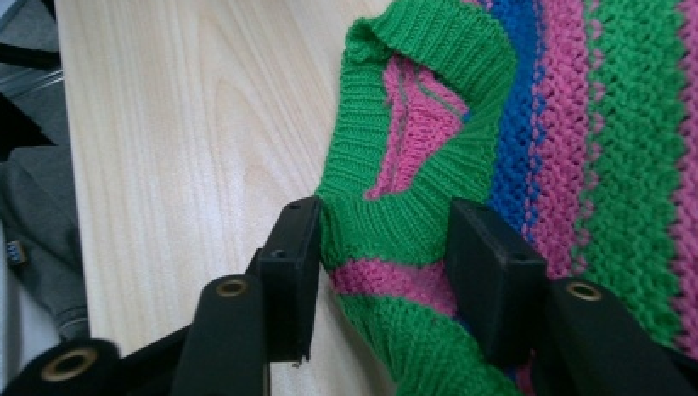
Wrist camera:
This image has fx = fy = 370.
Query: Measured from the camera, is the spot at (376, 24) farther than the spot at (568, 359)?
Result: yes
Query: What's the depth to the spot at (313, 187)?
Result: approximately 12.3 centimeters
Query: Estimate the distance that separates the spot at (568, 359) and the spot at (534, 114).
Result: approximately 7.0 centimeters
Query: How far is the spot at (80, 26) from me, looking through this camera?
Result: approximately 17.8 centimeters
Query: Looking at this photo, what's the depth of the spot at (534, 114)?
Result: approximately 10.2 centimeters
Query: depth from camera for the spot at (11, 143)
Result: approximately 38.5 centimeters
Query: How far away from the viewer does the spot at (688, 73) sit?
Result: approximately 8.5 centimeters
